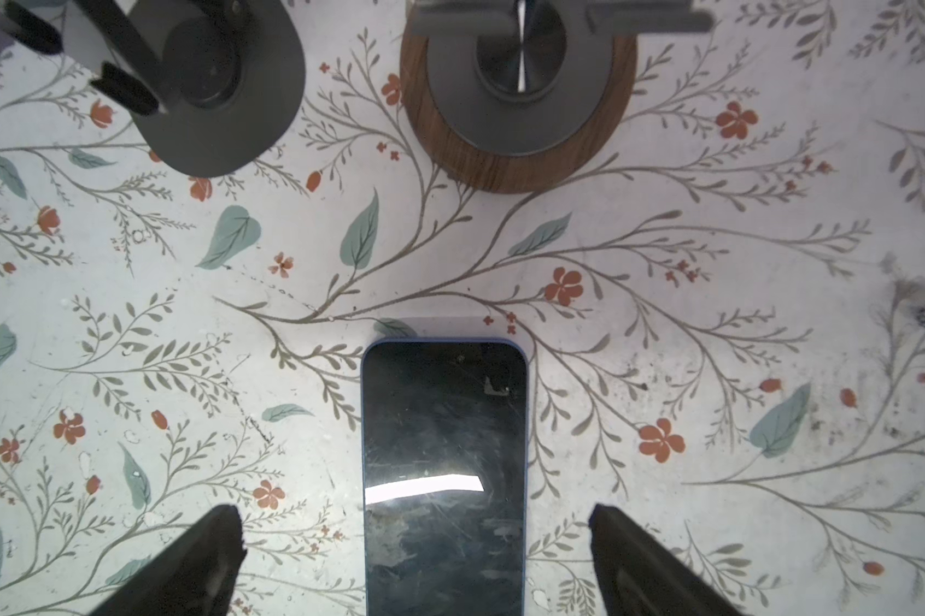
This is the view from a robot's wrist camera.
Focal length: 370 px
**Question:** In this gripper-camera shot, is the flat phone near (445, 483) positioned within 20 cm of the fingertips, measured point to point?
**Answer:** yep

**Question:** Would the fingertips undershoot the level of the phone stand near (519, 96) were the gripper moved 5.3 cm forward along its axis?
**Answer:** yep

**Question:** Is the gripper located right or left of the phone stand near (519, 96) in the camera view?
**Answer:** left

**Question:** To head to the flat phone near (445, 483), should the phone stand near (519, 96) move down or up in the image?
**Answer:** down

